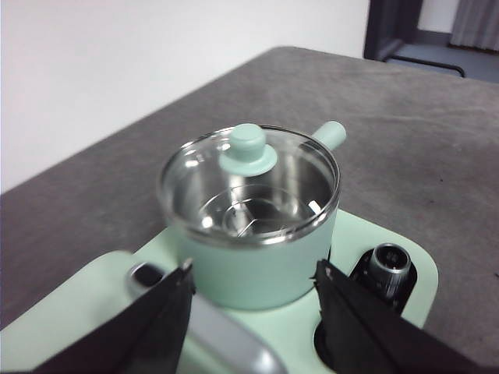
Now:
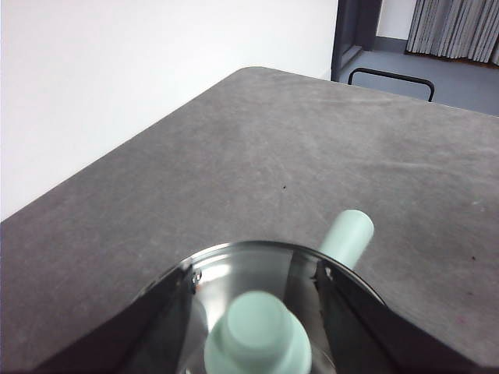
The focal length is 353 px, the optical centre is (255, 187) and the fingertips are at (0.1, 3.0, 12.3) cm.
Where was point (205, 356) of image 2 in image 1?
[219, 161]
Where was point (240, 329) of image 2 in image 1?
[237, 135]
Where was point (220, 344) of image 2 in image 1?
[228, 152]
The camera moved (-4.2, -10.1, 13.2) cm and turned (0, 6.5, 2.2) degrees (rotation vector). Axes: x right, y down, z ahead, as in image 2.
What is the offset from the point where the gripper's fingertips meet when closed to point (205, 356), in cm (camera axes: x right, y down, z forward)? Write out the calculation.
In image 1: (219, 161)
Lens distortion: small
With the camera's turn undone = (219, 161) rotated by (0, -6.5, -2.2) degrees = (177, 163)
Disparity in y = 163 - 356 = -193 px
Pixels from centre = 163 - 187 = -24 px
Depth = (focal length * move down - pixels from centre * move ahead) / disparity = (353 * (-10.1) - (-24) * 13.2) / (-193) = (-3565.3 - (-316.8)) / (-193) = -3248.5 / (-193) = 16.8 cm
Right of the camera = (x - centre x) * depth / focal length = (205 - 255) * 16.8 / 353 = -2.4 cm
Down from the camera = (y - centre y) * depth / focal length = (356 - 187) * 16.8 / 353 = 8.0 cm
Offset = (right, down, depth) - fingertips = (-2.4, 8.0, 16.8) - (0.1, 3.0, 12.3) = (-2.5, 5.0, 4.5) cm
Between the fingers? no
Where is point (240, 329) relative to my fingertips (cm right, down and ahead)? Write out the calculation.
In image 1: (237, 135)
Lens distortion: small
With the camera's turn undone = (237, 135) rotated by (0, -6.5, -2.2) degrees = (194, 136)
Disparity in y = 136 - 329 = -193 px
Pixels from centre = 136 - 187 = -51 px
Depth = (focal length * move down - pixels from centre * move ahead) / disparity = (353 * (-10.1) - (-51) * 13.2) / (-193) = (-3565.3 - (-673.2)) / (-193) = -2892.1 / (-193) = 15.0 cm
Right of the camera = (x - centre x) * depth / focal length = (240 - 255) * 15.0 / 353 = -0.6 cm
Down from the camera = (y - centre y) * depth / focal length = (329 - 187) * 15.0 / 353 = 6.0 cm
Offset = (right, down, depth) - fingertips = (-0.6, 6.0, 15.0) - (0.1, 3.0, 12.3) = (-0.7, 3.0, 2.7) cm
Between the fingers? no
